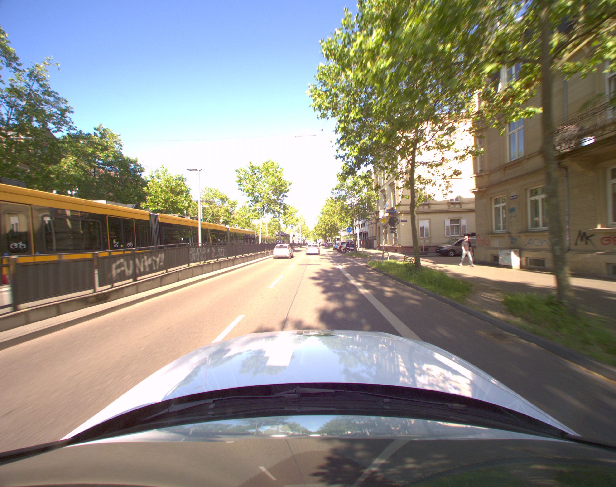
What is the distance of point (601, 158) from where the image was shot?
762 cm

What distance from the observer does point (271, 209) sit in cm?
2848

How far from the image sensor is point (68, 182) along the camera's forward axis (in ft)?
71.6

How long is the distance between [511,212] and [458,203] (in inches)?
622

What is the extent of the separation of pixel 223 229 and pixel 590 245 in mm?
23664

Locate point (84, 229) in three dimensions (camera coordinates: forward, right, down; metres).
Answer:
(11.36, -11.22, -0.62)

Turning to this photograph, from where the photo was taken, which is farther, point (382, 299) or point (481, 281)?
point (481, 281)

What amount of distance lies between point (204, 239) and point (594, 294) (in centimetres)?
2071

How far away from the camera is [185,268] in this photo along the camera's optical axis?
30.1 ft

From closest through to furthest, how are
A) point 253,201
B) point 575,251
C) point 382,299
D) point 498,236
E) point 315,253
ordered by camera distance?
point 382,299
point 575,251
point 498,236
point 253,201
point 315,253

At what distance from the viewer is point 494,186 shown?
40.5ft

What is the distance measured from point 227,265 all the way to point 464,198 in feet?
84.2

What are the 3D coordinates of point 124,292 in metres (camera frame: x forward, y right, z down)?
(6.18, -5.03, 1.34)

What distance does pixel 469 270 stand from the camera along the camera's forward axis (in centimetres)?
1087

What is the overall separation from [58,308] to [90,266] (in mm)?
1117

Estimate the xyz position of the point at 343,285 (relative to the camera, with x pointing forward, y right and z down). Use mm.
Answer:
(8307, 1133, 1541)

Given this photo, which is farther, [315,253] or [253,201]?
[315,253]

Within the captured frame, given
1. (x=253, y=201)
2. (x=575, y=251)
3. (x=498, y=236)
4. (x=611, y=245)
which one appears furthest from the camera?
(x=253, y=201)

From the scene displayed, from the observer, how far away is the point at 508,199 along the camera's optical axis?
1148cm

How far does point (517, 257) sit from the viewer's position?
35.3ft

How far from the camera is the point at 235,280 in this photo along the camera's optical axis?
9.43 meters

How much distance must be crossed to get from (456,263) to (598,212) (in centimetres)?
741
